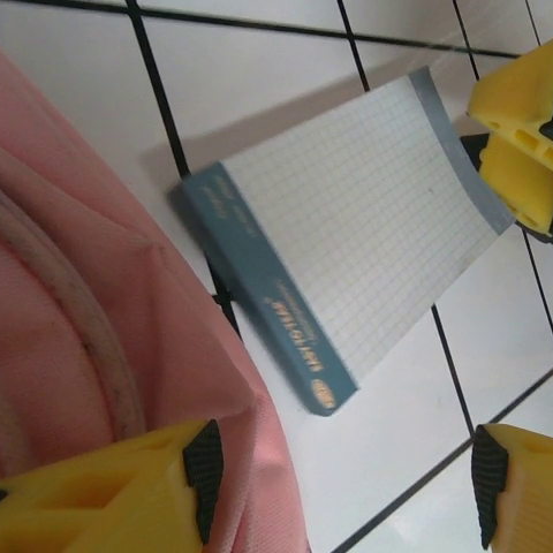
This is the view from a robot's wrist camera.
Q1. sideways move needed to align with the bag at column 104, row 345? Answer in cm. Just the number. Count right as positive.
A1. -6.4

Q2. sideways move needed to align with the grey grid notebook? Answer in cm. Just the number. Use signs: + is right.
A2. +1.0

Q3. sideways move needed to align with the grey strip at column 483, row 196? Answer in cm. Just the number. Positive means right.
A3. +7.2

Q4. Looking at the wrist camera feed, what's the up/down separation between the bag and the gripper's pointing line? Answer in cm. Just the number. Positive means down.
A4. -0.3

